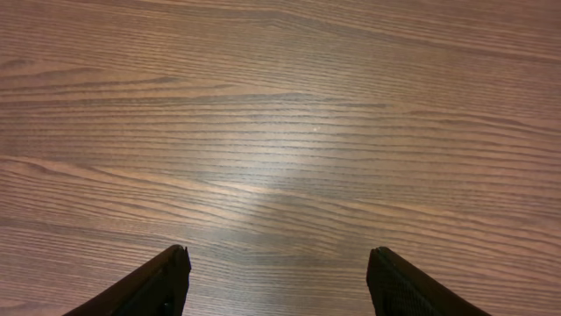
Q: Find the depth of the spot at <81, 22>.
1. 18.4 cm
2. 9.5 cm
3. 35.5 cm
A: 3
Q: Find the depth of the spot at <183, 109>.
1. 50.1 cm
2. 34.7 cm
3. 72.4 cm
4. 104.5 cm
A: 2
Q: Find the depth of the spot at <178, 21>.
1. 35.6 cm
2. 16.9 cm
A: 1
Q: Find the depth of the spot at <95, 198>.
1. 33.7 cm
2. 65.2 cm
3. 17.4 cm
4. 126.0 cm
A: 1
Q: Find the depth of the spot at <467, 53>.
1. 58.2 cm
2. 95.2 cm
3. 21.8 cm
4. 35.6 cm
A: 4
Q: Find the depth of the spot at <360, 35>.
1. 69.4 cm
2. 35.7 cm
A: 2
